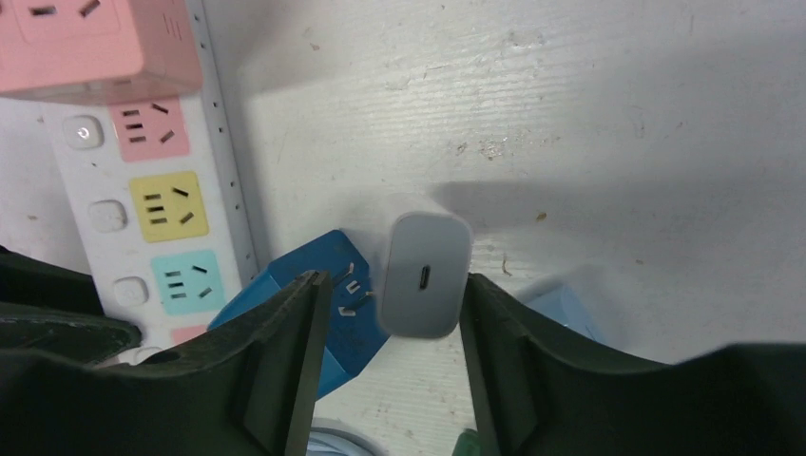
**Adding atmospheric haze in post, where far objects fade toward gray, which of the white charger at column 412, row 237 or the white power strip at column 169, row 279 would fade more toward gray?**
the white power strip

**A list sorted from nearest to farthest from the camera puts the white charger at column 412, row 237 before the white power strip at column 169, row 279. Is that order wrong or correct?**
correct

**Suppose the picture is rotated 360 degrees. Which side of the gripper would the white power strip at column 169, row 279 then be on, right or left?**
left

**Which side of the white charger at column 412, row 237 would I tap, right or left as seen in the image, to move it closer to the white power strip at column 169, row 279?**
right

